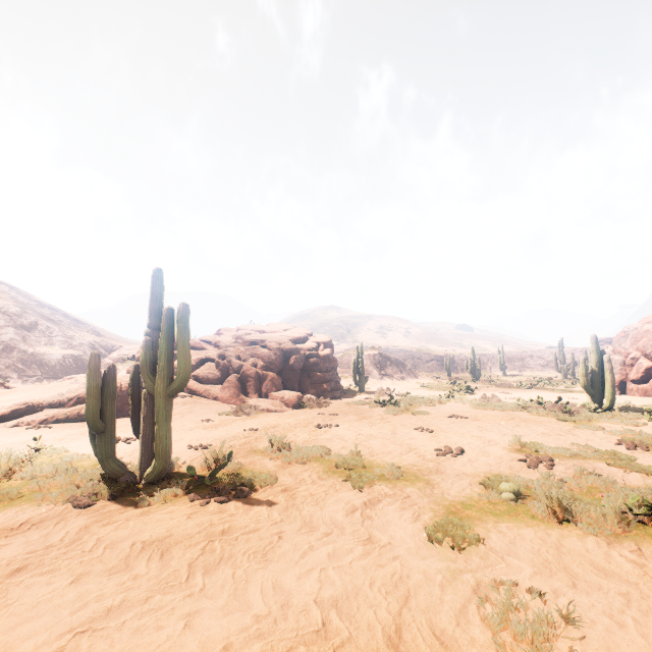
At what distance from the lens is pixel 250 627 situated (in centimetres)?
253

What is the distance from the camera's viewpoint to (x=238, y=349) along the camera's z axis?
18891 millimetres

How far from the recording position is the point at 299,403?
1484 centimetres

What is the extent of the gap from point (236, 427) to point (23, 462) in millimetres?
5002

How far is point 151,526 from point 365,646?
308 cm

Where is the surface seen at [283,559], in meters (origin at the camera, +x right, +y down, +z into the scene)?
(-0.44, 2.44, 3.40)

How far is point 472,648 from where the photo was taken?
2311mm

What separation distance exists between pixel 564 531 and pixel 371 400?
12528mm

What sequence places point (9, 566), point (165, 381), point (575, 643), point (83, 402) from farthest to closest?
point (83, 402) > point (165, 381) > point (9, 566) > point (575, 643)

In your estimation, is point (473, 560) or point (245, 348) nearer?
point (473, 560)

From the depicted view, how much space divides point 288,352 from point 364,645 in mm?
15718

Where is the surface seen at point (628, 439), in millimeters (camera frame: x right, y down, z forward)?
(7275, 2736, 7852)

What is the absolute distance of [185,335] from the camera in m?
5.52

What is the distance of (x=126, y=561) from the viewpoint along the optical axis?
11.2 feet

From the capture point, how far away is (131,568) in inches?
130

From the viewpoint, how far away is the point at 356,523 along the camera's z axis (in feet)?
13.6

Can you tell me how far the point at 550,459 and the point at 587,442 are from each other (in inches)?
93.9

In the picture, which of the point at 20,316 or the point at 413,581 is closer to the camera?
the point at 413,581

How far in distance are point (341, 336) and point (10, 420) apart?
61512mm

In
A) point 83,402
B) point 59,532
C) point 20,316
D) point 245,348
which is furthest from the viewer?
point 20,316

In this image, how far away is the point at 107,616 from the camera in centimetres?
266

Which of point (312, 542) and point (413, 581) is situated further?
point (312, 542)

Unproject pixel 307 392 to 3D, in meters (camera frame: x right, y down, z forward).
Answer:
(-1.01, 3.59, 17.52)
